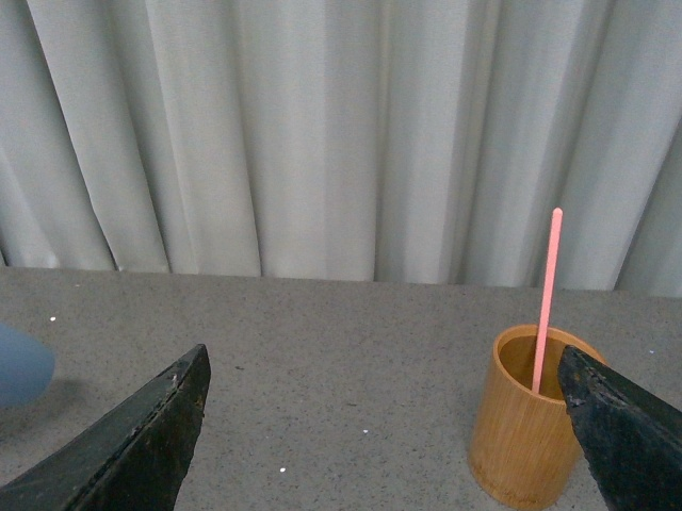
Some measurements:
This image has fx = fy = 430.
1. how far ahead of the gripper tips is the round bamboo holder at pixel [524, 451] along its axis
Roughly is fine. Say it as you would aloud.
Twelve centimetres.
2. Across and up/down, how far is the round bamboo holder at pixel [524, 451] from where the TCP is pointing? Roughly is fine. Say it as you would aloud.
Right: thirteen centimetres, down: twenty-one centimetres.
